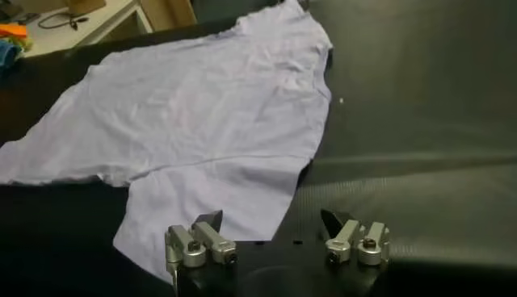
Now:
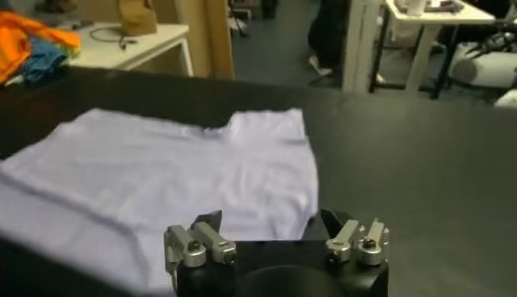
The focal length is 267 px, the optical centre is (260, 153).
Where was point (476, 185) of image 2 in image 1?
[449, 43]
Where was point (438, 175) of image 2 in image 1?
[415, 42]
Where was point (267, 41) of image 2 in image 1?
out of view
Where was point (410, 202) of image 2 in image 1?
[391, 64]
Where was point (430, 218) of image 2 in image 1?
[409, 72]
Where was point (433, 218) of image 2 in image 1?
[412, 71]
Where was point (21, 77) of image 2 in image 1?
out of view
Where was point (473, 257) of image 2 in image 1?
[446, 89]
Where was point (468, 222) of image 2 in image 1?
[442, 68]
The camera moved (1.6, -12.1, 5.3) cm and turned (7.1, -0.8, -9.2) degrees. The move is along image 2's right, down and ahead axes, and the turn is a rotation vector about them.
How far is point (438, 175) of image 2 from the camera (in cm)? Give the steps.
Match in image 1: (415, 42)
Lens distortion: small
With the camera's turn undone = (415, 42) rotated by (-7.1, 0.8, 9.2) degrees = (427, 103)
Disparity in y = 103 − 175 = -72 px
Pixels from centre = 103 − 153 = -50 px
Depth = (focal length × move down − pixels from centre × move ahead) ÷ disparity = (267 × (-12.1) − (-50) × 5.3) ÷ (-72) = (-3230.7 − (-265)) ÷ (-72) = -2965.7 ÷ (-72) = 41.2 cm
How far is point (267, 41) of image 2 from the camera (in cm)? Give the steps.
Match in image 1: out of view, so can't triangulate
Depth by eye ≈ 359.4 cm
